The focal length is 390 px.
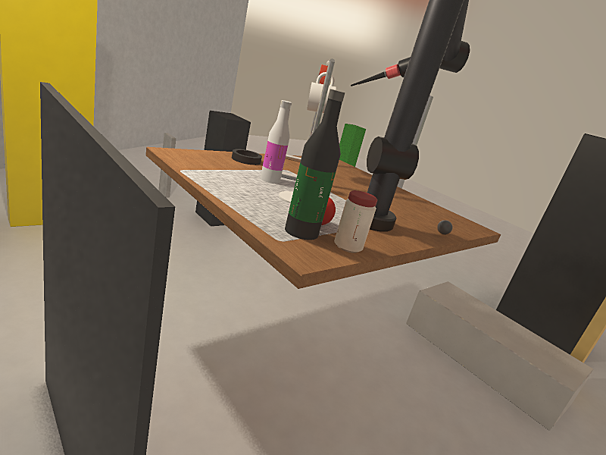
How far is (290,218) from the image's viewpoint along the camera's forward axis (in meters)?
0.822

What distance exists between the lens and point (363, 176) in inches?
59.76

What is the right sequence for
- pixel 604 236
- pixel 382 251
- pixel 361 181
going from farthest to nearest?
1. pixel 604 236
2. pixel 361 181
3. pixel 382 251

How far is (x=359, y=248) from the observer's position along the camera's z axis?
0.812 metres

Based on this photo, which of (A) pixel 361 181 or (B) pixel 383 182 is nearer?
(B) pixel 383 182

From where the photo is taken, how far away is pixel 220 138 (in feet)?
8.418

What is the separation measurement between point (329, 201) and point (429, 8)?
45.3 centimetres

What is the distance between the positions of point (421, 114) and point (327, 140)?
280 mm

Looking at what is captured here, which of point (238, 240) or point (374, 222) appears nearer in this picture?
point (374, 222)

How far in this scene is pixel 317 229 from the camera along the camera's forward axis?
826 millimetres

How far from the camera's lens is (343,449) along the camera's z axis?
1359 mm

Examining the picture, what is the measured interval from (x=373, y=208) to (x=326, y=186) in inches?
4.11

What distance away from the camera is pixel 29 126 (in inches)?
79.29

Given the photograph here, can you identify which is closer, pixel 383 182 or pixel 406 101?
pixel 406 101

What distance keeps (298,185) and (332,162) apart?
0.271 ft

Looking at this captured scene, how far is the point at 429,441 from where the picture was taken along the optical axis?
4.843ft

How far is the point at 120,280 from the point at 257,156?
2.719 ft

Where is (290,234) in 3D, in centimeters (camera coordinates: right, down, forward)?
(-2.7, 1.5, 82.6)

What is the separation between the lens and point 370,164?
0.964 m

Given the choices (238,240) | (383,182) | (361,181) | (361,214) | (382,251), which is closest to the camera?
(361,214)

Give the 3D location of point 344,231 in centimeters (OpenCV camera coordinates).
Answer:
(8.5, 0.9, 80.1)

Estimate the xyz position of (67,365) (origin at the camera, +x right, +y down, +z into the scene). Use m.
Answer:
(-0.594, 0.346, 0.981)

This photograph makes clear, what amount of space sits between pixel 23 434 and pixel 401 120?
138.0 cm
